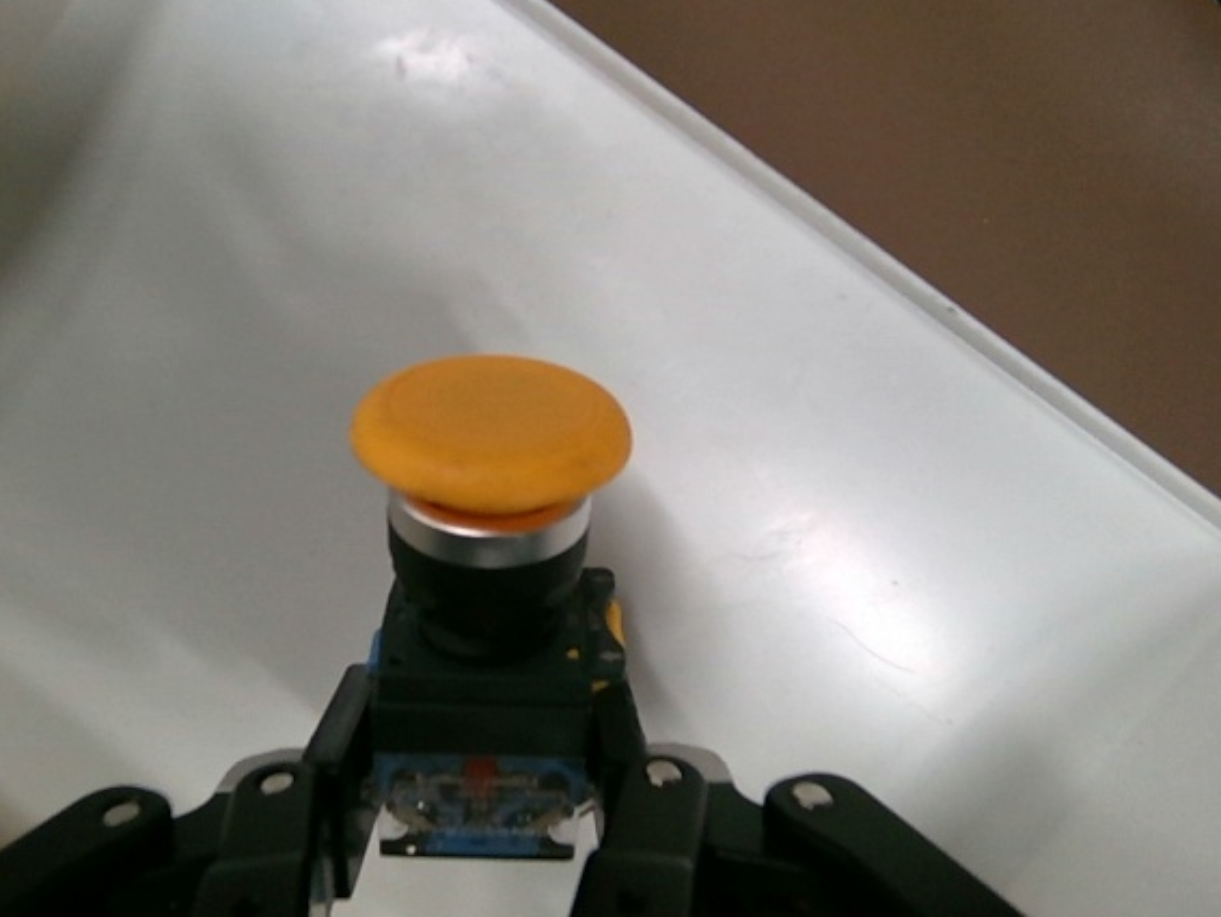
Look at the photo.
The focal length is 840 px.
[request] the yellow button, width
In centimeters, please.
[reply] 3.7cm
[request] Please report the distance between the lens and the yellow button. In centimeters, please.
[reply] 10.9cm
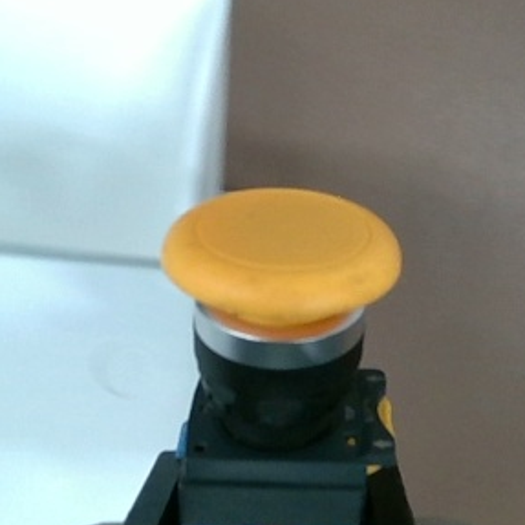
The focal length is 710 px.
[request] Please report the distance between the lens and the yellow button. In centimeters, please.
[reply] 11.1cm
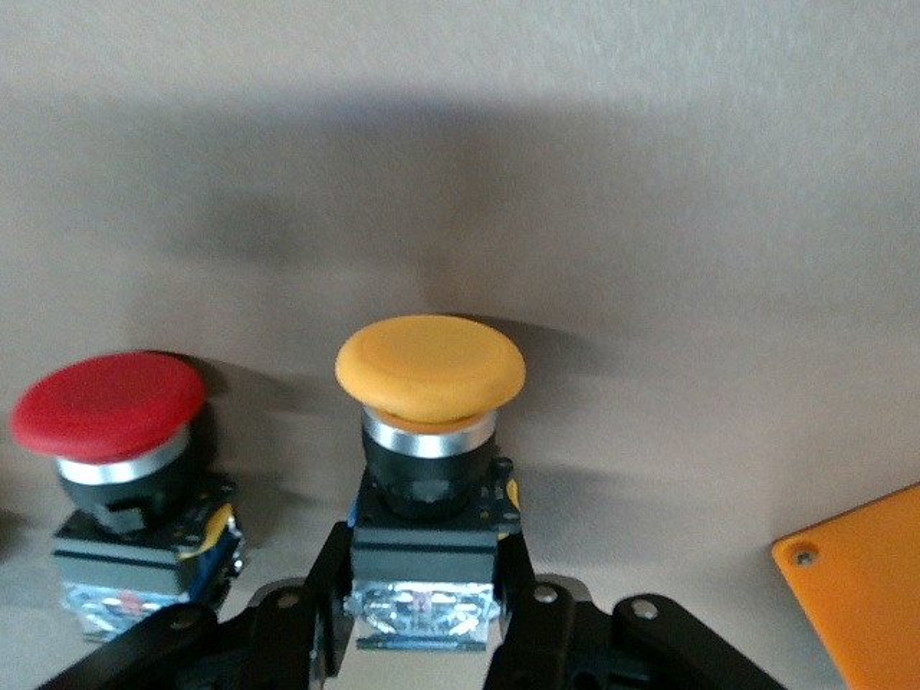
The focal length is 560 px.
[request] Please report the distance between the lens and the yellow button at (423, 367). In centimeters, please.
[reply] 11.0cm
